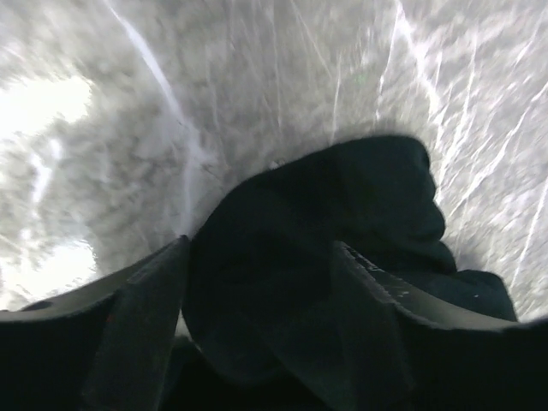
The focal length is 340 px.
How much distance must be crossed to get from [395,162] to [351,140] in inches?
1.01

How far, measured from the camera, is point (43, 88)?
0.114 metres

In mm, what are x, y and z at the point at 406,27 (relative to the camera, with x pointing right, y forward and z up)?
(63, 157, 85)

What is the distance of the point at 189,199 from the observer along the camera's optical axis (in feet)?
0.482

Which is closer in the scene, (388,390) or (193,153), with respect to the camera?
(388,390)

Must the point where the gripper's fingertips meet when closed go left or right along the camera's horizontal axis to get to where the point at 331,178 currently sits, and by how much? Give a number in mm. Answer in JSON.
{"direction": "right", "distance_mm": 34}

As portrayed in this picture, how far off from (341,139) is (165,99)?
0.274 feet

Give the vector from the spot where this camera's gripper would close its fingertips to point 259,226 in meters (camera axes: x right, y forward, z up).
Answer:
(0.000, 0.002, 0.009)

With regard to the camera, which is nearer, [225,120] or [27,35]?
[27,35]

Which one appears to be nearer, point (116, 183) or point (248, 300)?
point (116, 183)

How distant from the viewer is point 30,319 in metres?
0.056

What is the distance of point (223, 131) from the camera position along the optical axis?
142 mm

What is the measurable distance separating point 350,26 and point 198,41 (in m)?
0.068

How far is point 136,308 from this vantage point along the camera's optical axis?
3.64 inches

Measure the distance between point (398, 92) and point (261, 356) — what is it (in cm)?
14.6

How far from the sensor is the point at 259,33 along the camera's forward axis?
0.134m

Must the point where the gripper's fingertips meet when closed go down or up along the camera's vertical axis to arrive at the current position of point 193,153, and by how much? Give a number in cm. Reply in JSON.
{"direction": "up", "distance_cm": 4.0}

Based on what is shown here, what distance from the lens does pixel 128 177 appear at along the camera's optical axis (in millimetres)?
134

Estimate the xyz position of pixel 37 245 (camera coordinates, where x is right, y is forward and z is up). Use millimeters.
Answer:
(-93, 131, -15)

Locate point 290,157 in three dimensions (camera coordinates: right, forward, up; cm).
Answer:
(0.8, 15.8, 2.3)

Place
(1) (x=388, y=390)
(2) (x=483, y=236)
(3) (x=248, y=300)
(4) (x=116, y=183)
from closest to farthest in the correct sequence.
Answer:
(1) (x=388, y=390), (4) (x=116, y=183), (3) (x=248, y=300), (2) (x=483, y=236)

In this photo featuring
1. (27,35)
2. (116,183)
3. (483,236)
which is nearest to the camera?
(27,35)

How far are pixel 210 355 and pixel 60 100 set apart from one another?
4.85 inches

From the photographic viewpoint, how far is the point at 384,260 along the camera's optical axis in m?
0.173

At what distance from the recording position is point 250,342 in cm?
15.5

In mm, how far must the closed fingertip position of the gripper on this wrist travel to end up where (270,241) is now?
7

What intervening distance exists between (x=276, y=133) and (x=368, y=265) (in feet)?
0.239
